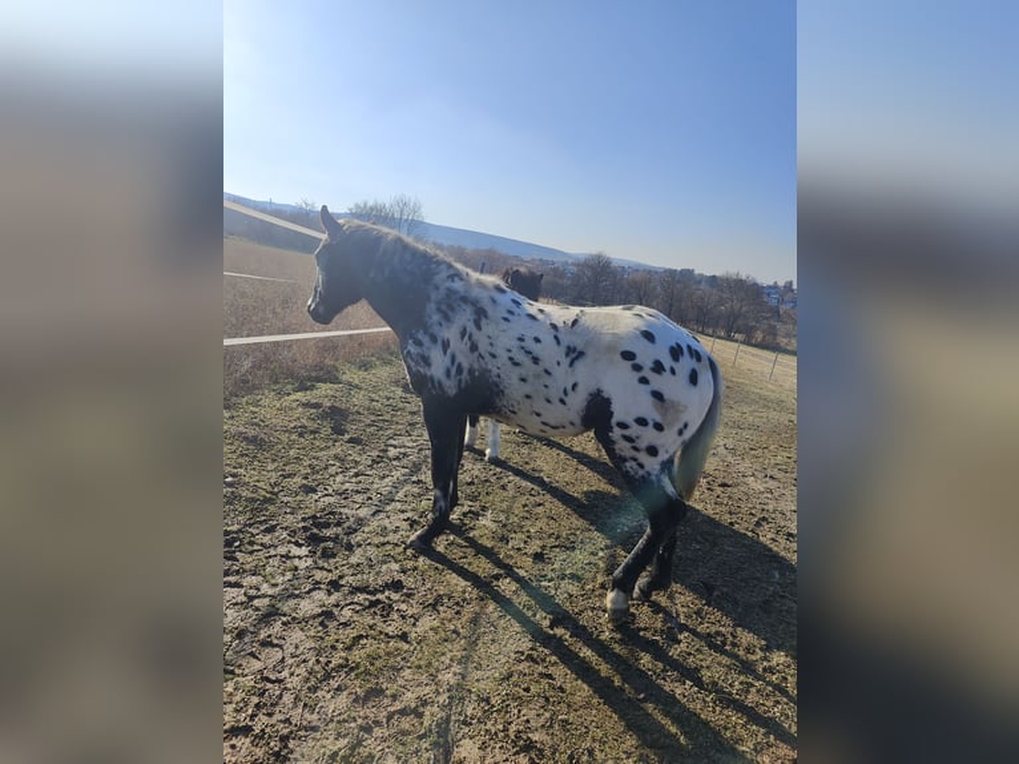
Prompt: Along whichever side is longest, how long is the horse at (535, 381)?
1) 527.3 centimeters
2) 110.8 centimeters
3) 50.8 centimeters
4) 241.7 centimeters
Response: 4

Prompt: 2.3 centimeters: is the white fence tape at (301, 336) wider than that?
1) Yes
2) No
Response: 1

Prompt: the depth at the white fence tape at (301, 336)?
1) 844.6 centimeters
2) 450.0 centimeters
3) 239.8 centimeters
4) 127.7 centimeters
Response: 2

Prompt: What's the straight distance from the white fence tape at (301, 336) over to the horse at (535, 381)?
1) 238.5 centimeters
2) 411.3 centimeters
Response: 1

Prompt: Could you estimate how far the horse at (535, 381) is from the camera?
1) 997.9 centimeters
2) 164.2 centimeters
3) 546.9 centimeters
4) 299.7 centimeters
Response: 4

